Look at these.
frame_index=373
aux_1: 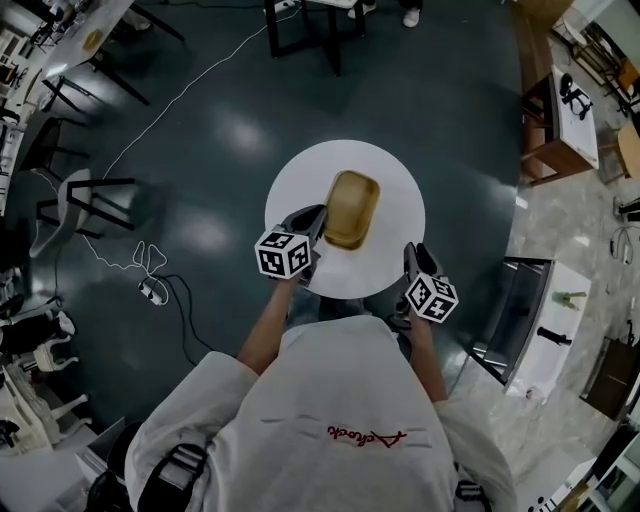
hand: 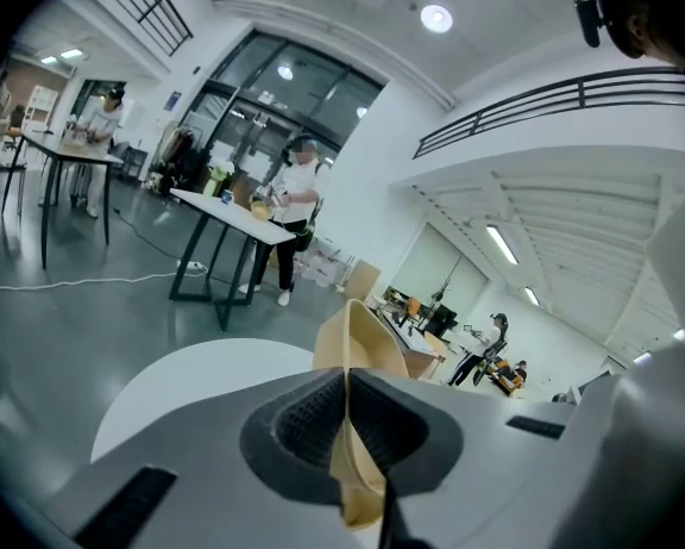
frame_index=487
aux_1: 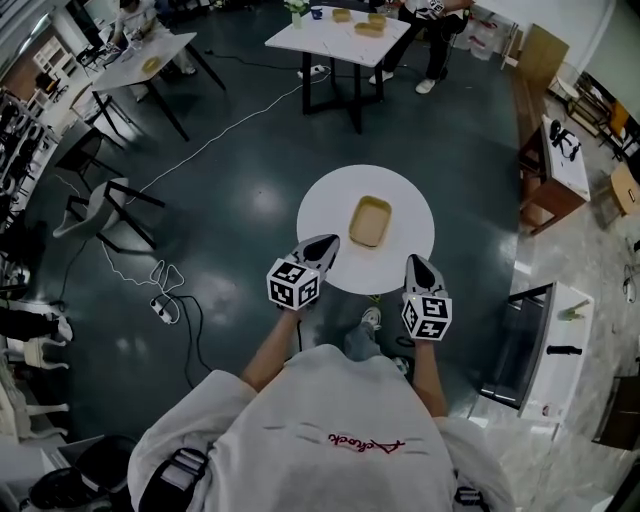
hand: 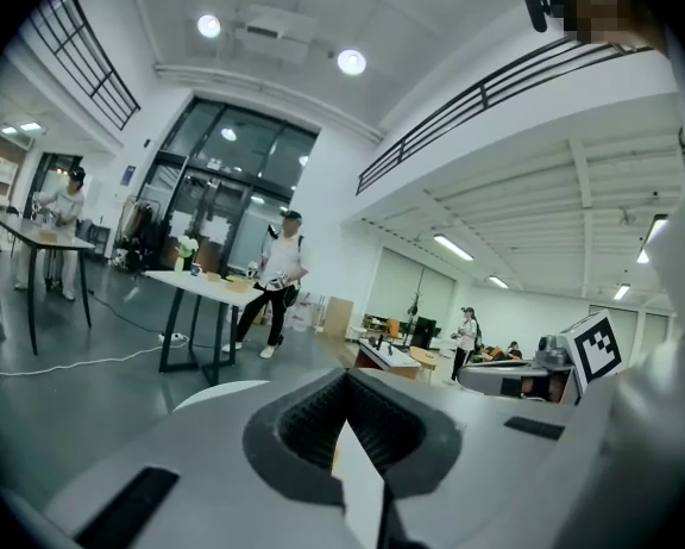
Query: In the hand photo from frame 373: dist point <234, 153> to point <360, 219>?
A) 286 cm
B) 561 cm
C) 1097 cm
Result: A
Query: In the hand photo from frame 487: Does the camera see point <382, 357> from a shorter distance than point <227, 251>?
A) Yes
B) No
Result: A
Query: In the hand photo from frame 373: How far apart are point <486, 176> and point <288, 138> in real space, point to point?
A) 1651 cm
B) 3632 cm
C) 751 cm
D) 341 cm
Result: D
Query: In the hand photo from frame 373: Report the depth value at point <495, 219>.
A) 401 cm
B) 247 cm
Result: B
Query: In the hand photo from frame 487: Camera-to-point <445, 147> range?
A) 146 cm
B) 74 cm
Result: A
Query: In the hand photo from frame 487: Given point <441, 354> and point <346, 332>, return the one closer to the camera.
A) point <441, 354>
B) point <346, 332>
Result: B
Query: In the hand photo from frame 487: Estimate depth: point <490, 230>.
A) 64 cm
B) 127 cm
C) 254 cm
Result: C
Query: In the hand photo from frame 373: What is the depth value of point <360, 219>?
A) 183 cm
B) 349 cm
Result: B
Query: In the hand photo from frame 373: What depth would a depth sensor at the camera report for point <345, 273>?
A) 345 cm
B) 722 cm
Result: A
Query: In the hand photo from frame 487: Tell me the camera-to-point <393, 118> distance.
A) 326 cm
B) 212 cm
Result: A
